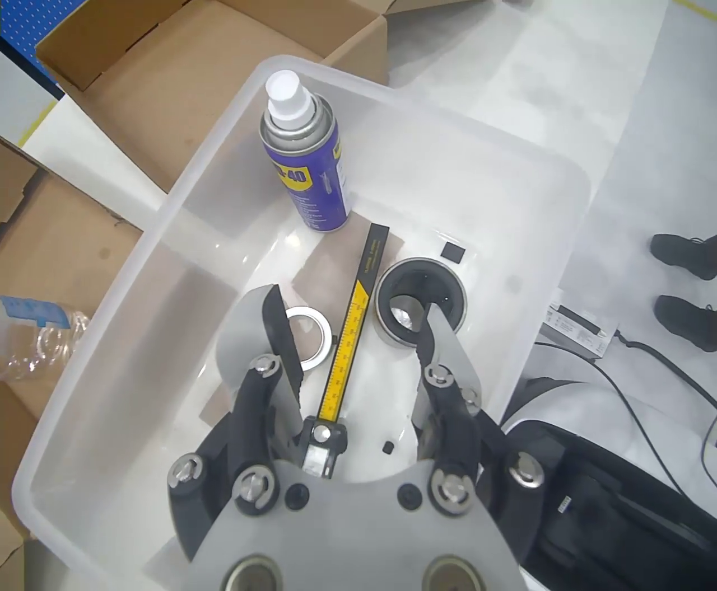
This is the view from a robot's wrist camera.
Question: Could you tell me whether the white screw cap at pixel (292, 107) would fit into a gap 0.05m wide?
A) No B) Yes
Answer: B

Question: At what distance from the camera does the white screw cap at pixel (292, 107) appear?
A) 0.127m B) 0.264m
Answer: A

